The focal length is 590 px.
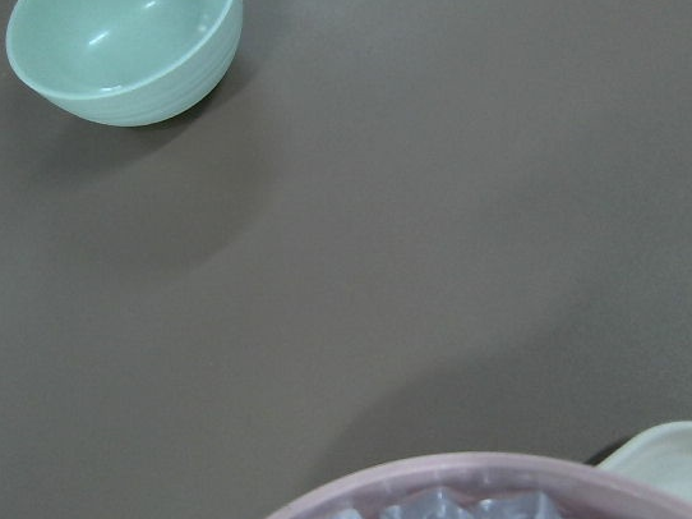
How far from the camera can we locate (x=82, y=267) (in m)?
0.314

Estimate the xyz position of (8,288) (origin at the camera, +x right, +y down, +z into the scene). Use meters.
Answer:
(-0.184, 0.016, 0.316)

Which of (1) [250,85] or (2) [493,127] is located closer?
(2) [493,127]

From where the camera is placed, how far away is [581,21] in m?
0.329

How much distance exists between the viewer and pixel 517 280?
0.272 meters

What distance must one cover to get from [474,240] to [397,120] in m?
0.083

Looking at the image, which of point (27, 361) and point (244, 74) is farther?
point (244, 74)

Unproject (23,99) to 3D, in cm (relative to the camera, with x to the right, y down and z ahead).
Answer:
(-21.0, -10.4, 37.7)

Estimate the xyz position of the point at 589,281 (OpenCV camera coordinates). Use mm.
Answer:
(108, 10, 267)

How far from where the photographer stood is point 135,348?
0.289 meters

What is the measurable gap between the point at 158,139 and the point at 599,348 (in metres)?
0.258

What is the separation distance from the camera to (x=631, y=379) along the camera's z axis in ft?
0.809

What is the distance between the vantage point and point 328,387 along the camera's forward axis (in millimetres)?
265

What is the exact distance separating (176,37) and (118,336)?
193mm

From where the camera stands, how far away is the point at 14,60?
30.8 cm

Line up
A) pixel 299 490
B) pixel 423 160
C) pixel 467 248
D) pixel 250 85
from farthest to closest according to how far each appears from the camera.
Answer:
pixel 250 85 → pixel 423 160 → pixel 467 248 → pixel 299 490

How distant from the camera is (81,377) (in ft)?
0.941

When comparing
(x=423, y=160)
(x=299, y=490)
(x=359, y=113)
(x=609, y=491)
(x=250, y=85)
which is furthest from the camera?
(x=250, y=85)

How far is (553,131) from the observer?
0.992 ft

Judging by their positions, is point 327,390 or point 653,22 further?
point 653,22

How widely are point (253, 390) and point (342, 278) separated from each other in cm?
6.8

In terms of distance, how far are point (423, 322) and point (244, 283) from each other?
91 millimetres

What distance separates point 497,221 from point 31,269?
0.249m
